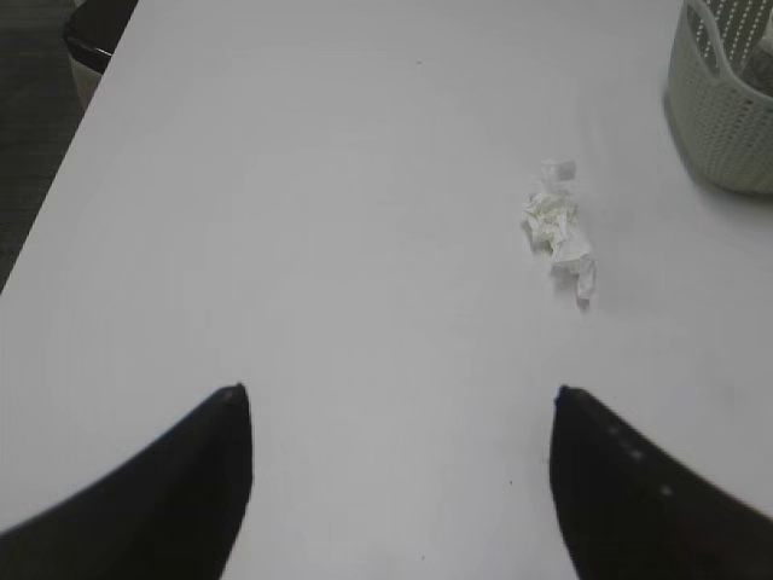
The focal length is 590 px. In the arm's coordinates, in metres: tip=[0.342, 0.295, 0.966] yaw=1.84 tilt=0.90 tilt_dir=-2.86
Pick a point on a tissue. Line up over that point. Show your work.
Tissue: at (559, 226)
Spot straight below the gripper: (396, 556)
Offset right in the picture ≈ 0.104 m
Offset up in the picture ≈ 0.193 m
Picture right, in the arm's axes = (cos(yaw), sin(yaw)) = (cos(1.84), sin(1.84)) = (-0.266, 0.964)
Picture up, in the arm's axes = (-sin(yaw), cos(yaw)) = (-0.964, -0.266)
Move = offset right · picture right + offset up · picture up = 0.104 · (-0.266, 0.964) + 0.193 · (-0.964, -0.266) = (-0.214, 0.049) m
New position = tip + move = (0.342, 0.295) + (-0.214, 0.049) = (0.128, 0.344) m
Length of the move = √((-0.214)² + 0.049²) = 0.220 m
Lined up to begin with (within 0.02 m)? 0.220 ≥ 0.02, so no
